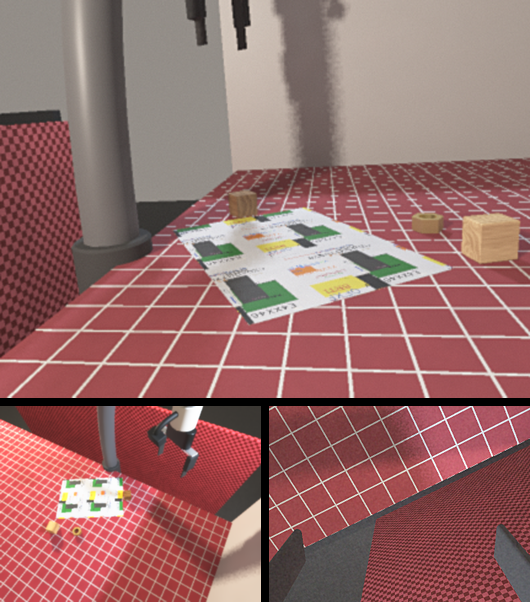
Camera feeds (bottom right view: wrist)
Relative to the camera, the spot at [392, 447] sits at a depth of 15.9 inches.
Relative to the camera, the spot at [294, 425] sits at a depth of 15.4 inches.
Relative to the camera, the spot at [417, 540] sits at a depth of 40.6 inches.
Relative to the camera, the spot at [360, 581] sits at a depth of 62.5 inches.
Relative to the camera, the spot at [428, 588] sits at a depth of 29.7 inches.
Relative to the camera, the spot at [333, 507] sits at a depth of 17.1 inches.
